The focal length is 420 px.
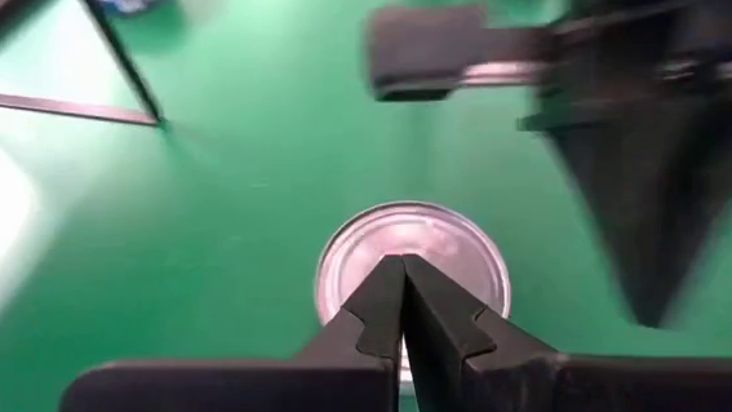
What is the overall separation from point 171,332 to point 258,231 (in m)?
0.069

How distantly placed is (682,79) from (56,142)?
0.350 meters

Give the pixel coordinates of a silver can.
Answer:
(434, 235)

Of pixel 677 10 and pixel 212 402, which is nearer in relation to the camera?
pixel 212 402

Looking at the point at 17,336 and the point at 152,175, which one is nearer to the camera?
the point at 17,336

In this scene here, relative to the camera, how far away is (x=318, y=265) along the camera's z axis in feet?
0.739

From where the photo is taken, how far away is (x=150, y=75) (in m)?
0.329

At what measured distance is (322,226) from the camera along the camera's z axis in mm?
243

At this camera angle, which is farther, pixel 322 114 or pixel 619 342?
pixel 322 114

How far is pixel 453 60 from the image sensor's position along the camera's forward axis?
10.6 cm

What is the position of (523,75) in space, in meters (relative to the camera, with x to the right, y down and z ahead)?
(0.047, -0.039, 0.123)

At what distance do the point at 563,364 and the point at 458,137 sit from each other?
0.837ft

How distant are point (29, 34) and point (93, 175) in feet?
0.676

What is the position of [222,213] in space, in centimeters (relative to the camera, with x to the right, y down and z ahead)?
(-8.6, 0.5, 25.0)

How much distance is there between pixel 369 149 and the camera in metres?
0.276

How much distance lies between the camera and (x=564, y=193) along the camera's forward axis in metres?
0.251

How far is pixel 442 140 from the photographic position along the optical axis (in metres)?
0.279

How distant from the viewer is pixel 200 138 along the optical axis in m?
0.287
